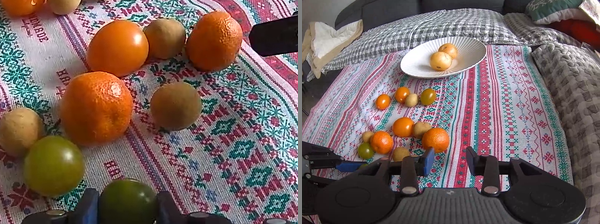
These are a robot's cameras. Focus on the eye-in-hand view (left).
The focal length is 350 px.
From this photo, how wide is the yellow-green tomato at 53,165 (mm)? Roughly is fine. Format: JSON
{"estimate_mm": 28}
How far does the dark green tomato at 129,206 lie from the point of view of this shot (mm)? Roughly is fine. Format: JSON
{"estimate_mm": 143}
